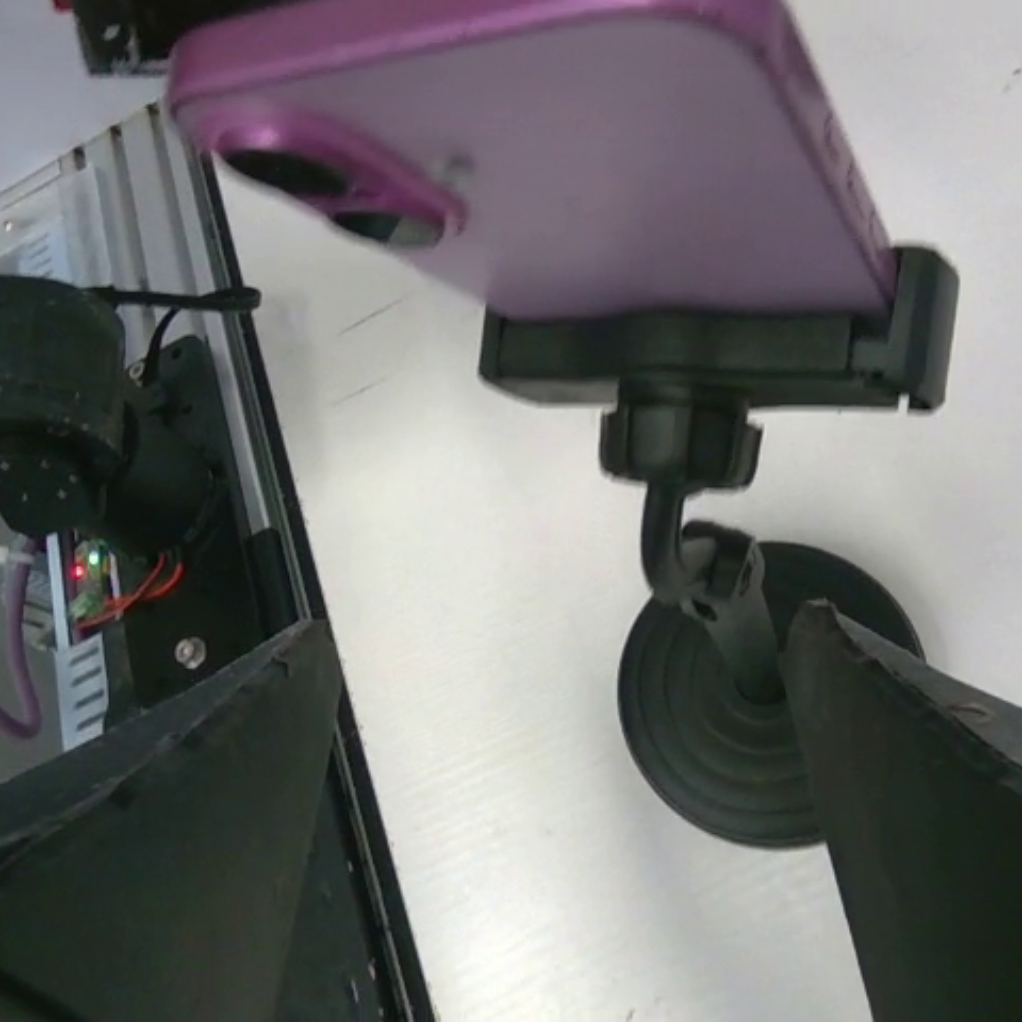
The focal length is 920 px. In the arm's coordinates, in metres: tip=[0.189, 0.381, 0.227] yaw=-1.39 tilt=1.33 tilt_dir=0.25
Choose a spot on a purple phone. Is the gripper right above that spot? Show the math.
Purple phone: at (584, 150)
Where the gripper would land: (732, 801)
Offset right in the picture ≈ 0.022 m, ignoring height (the point only appears left of the landing spot because of the viewpoint)
Offset up in the picture ≈ 0.037 m
Picture right, in the arm's axes = (cos(yaw), sin(yaw)) = (cos(-1.39), sin(-1.39)) = (0.180, -0.984)
Picture up, in the arm's axes = (-sin(yaw), cos(yaw)) = (0.984, 0.180)
Move = offset right * picture right + offset up * picture up = 0.022 * (0.180, -0.984) + 0.037 * (0.984, 0.180) = (0.040, -0.015) m
New position = tip + move = (0.189, 0.381) + (0.040, -0.015) = (0.229, 0.366) m
Distance to move = sqrt(0.040^2 + (-0.015)^2) = 0.043 m
Lined up (within 0.02 m)? 0.043 >= 0.02, so no
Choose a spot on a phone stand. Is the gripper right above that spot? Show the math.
Phone stand: at (678, 367)
Where the gripper would land: (732, 801)
Offset right in the picture ≈ 0.023 m, ignoring height (the point only appears left of the landing spot because of the viewpoint)
Offset up in the picture ≈ 0.041 m
Picture right, in the arm's axes = (cos(yaw), sin(yaw)) = (cos(-1.39), sin(-1.39)) = (0.180, -0.984)
Picture up, in the arm's axes = (-sin(yaw), cos(yaw)) = (0.984, 0.180)
Move = offset right * picture right + offset up * picture up = 0.023 * (0.180, -0.984) + 0.041 * (0.984, 0.180) = (0.044, -0.015) m
New position = tip + move = (0.189, 0.381) + (0.044, -0.015) = (0.233, 0.366) m
Distance to move = sqrt(0.044^2 + (-0.015)^2) = 0.046 m
Lined up (within 0.02 m)? 0.046 >= 0.02, so no
